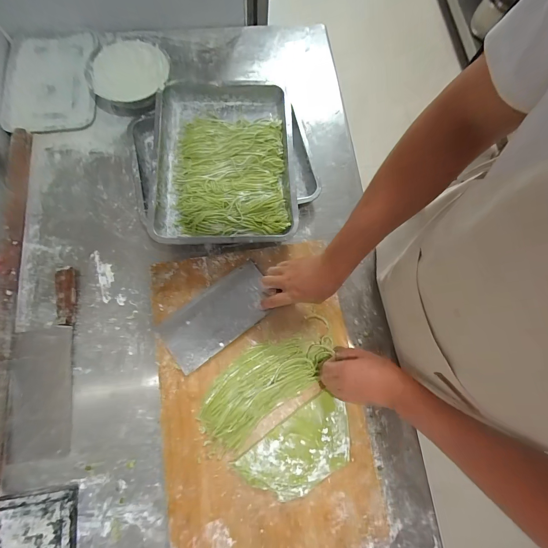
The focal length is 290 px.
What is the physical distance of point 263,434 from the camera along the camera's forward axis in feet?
1.785

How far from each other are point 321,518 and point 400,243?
0.509 m

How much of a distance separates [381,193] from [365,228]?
56 mm

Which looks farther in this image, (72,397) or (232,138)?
(232,138)

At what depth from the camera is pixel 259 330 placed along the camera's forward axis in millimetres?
588

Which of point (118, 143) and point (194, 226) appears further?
point (118, 143)

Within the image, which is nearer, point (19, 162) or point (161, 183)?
point (161, 183)

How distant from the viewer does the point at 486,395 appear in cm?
29.1

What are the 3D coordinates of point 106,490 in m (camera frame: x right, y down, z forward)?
(-0.303, 0.392, 0.532)

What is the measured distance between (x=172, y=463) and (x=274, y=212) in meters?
0.505

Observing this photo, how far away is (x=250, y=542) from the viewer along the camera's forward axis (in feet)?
1.634

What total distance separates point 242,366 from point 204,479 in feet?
0.654

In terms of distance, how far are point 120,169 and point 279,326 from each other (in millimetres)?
525

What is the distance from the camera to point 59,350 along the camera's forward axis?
0.582 metres

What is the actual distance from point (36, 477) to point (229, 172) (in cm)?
68.7

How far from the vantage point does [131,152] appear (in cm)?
67.3

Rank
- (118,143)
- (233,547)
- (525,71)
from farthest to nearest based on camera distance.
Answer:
(118,143) > (233,547) > (525,71)

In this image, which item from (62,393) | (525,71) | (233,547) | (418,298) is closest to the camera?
(525,71)

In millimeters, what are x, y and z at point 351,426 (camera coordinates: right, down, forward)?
(145, 284, 548)

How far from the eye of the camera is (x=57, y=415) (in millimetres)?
547

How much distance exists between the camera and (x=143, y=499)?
533 millimetres

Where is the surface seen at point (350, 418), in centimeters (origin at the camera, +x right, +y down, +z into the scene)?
(14.2, 27.0, 54.9)

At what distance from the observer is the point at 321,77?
43.21 inches
